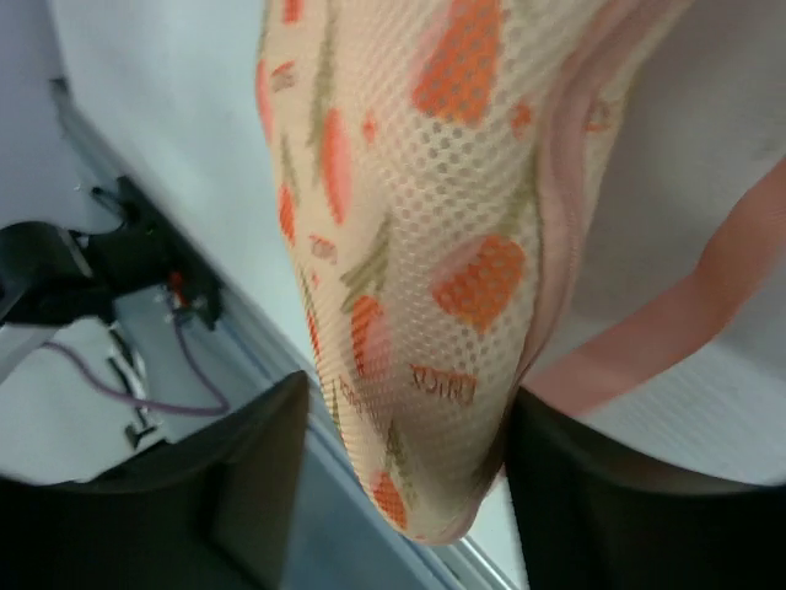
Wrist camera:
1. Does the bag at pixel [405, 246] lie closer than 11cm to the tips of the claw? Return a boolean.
true
